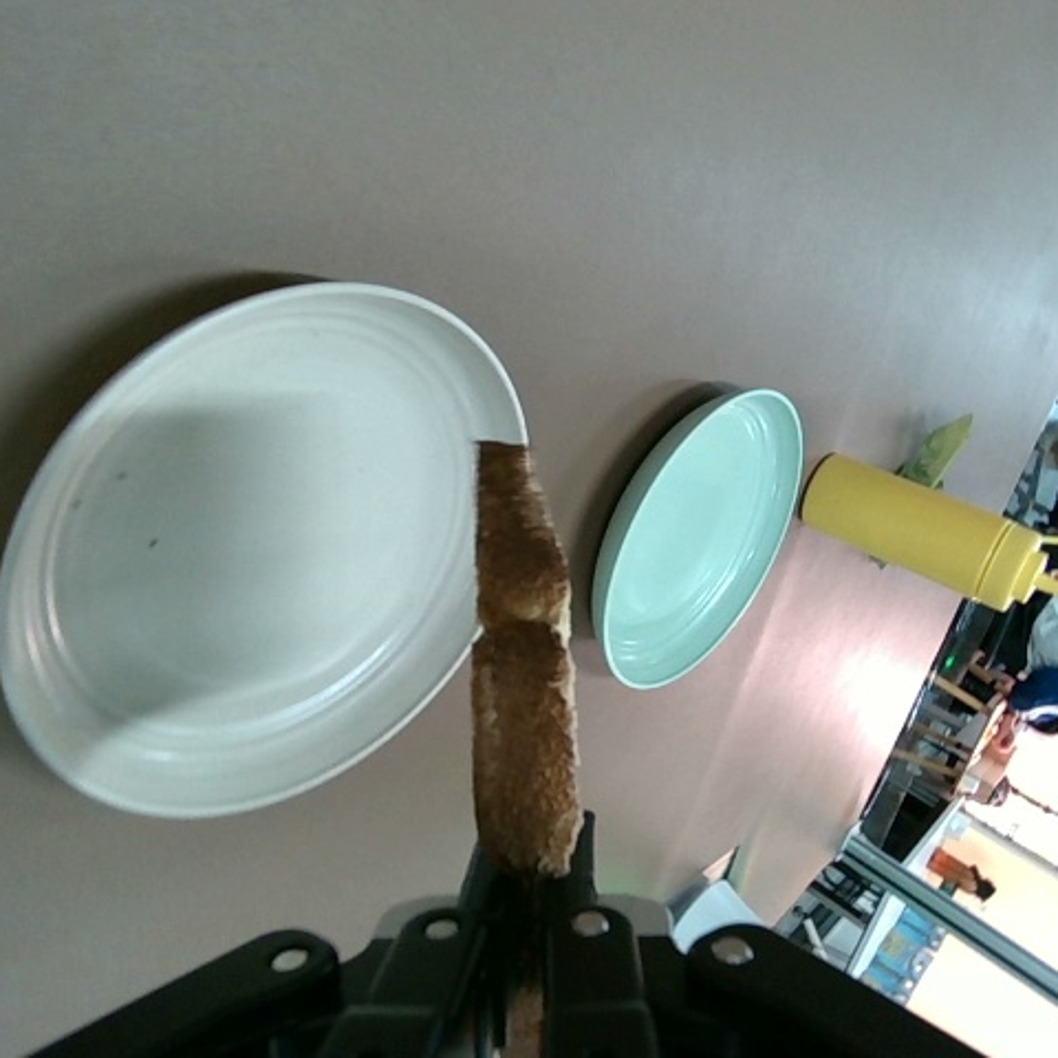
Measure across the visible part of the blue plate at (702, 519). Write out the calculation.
True span ≈ 20.1 cm
Opposite edges: (616, 676), (773, 392)
Apparent span = √((773 − 616)² + (676 − 392)²) = 325 px
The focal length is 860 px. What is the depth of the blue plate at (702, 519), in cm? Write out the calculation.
Distance from the camera = focal length × true span / apparent span = 860 × 20.1 / 325 = 53.2 cm
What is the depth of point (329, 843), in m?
0.41
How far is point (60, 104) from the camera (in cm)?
21.2
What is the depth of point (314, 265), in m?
0.28
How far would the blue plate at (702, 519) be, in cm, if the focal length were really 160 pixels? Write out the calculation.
Distance from the camera = focal length × true span / apparent span = 160 × 20.1 / 325 = 9.9 cm
